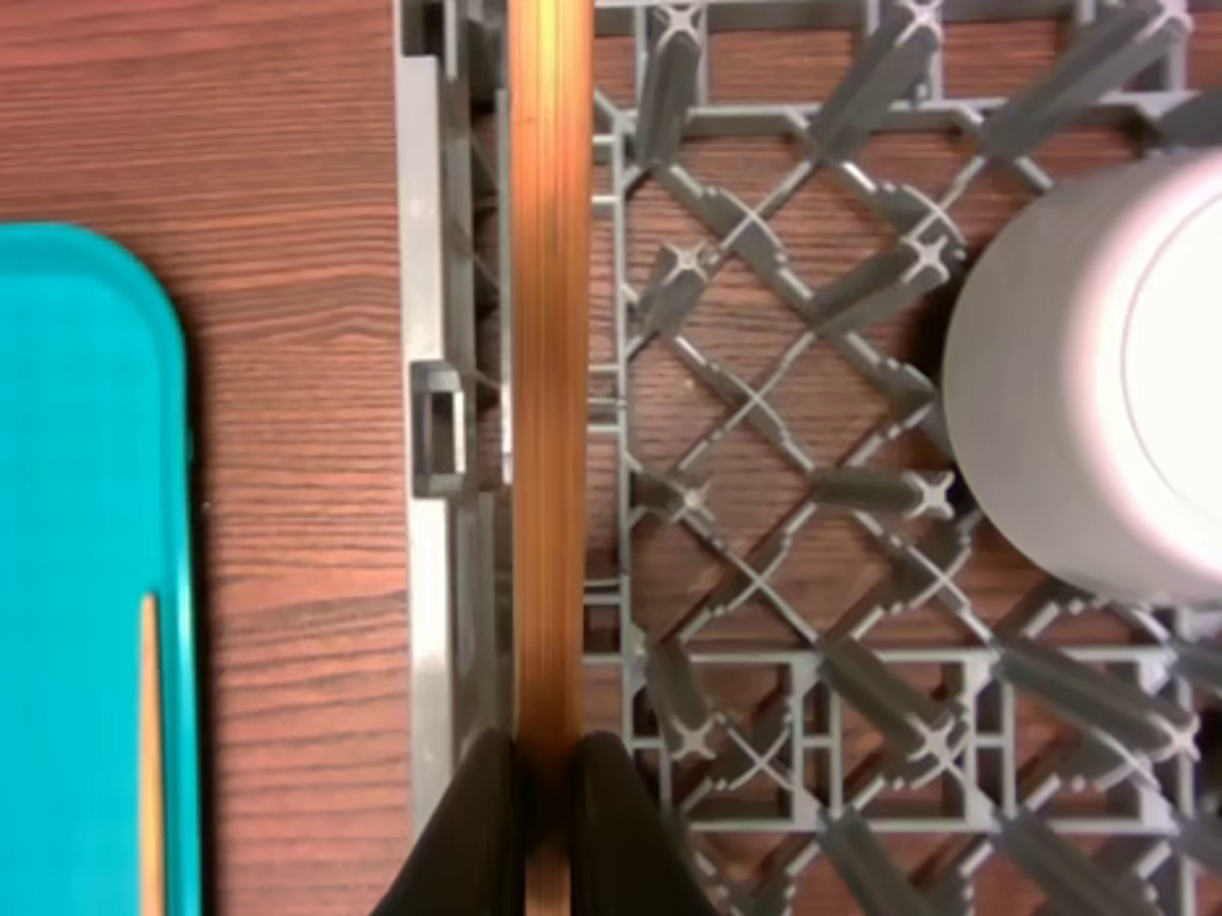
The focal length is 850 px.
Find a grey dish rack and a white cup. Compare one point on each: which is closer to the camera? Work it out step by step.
Grey dish rack: at (765, 393), depth: about 26.7 cm
White cup: at (1181, 367), depth: about 17.8 cm
Depths: 17.8 < 26.7
Answer: white cup
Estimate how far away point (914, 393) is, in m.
0.26
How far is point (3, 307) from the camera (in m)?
0.29
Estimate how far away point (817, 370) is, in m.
0.27
